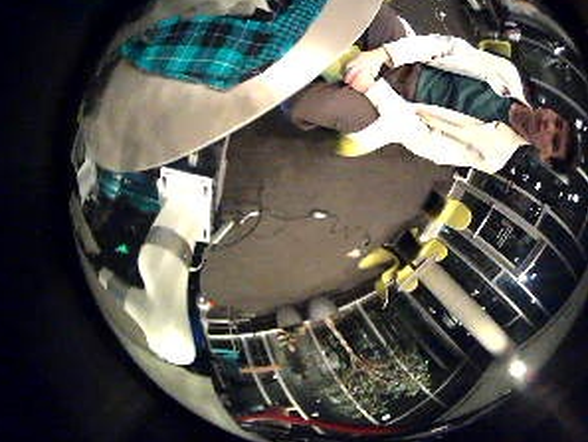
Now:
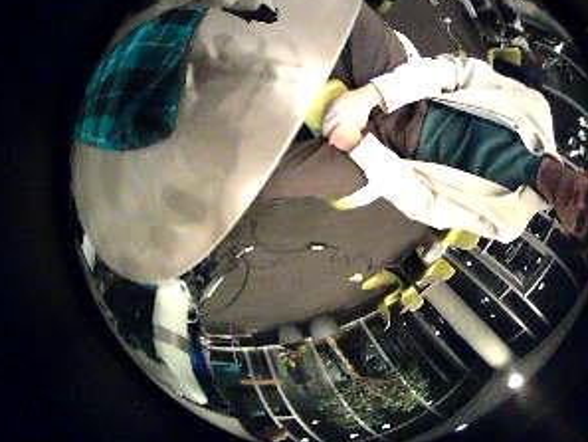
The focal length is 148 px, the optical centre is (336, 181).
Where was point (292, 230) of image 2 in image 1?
[297, 195]
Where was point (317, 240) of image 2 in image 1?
[320, 208]
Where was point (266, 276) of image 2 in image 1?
[268, 246]
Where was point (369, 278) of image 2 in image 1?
[366, 255]
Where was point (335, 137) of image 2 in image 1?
[353, 82]
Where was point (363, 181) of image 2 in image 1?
[375, 115]
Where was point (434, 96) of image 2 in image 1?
[426, 60]
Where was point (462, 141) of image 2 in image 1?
[447, 91]
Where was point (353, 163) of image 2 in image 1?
[367, 100]
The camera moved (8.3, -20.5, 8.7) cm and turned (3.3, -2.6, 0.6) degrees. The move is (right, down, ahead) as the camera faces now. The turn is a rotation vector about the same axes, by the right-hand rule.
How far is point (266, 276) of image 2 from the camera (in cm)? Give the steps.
Same point in image 1: (268, 246)
Lens distortion: too large to triangulate
Depth by eye ≈ 122.1 cm
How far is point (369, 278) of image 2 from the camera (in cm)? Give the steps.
Same point in image 1: (366, 255)
Lens distortion: too large to triangulate
Depth by eye ≈ 208.3 cm
